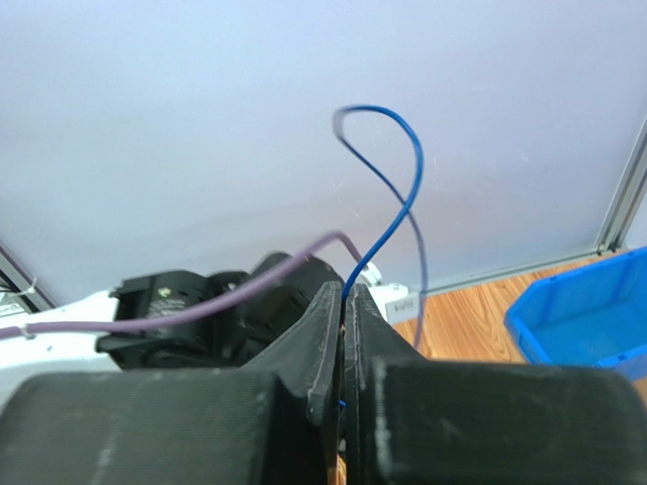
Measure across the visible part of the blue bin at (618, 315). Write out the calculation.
Physical size ~ 17.1 cm
Opposite edges: (602, 261), (639, 378)
Apparent size = sqrt((639 - 602)**2 + (378 - 261)**2) = 123 px
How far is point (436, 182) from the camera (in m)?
0.695
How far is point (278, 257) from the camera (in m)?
0.330
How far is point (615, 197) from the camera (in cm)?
79.7
